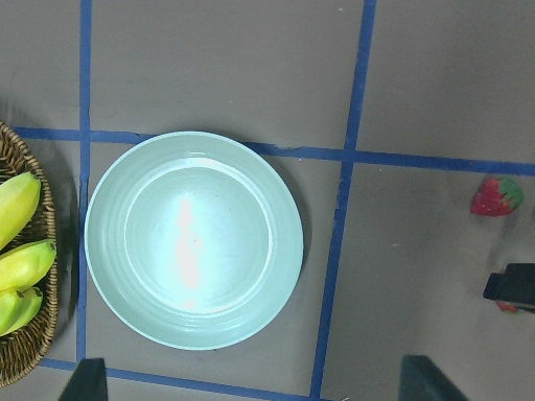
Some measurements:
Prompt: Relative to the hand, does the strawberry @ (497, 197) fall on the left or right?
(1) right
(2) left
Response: 1

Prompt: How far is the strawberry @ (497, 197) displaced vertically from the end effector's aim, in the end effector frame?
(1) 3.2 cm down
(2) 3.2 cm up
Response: 2

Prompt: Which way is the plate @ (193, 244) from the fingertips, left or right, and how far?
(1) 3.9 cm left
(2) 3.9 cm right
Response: 1

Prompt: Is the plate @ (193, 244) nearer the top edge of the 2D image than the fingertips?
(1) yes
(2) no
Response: 1

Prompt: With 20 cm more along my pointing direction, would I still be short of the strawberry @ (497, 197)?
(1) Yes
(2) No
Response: 1

